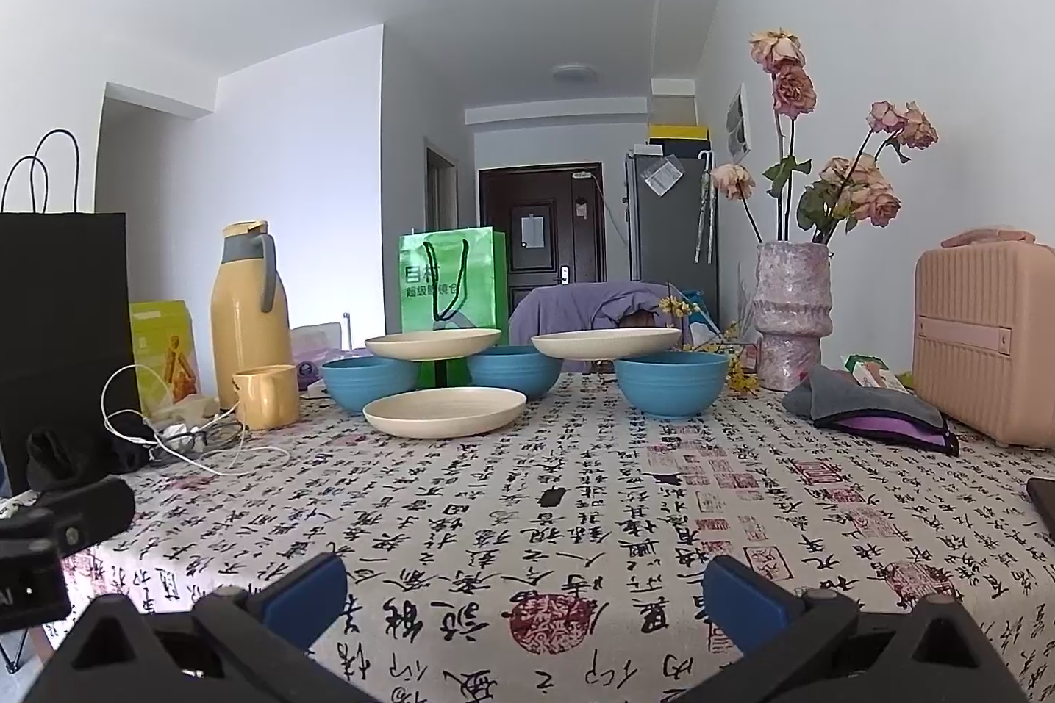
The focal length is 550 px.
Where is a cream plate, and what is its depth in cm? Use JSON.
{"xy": [621, 341], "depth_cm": 61.1}
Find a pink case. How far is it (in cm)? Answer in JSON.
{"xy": [976, 295], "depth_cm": 46.7}
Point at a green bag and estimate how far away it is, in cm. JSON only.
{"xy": [453, 282], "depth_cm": 87.4}
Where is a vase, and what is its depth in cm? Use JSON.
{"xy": [792, 275], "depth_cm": 73.9}
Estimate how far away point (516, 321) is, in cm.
154.2
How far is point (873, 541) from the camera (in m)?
0.297
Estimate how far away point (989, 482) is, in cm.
35.9
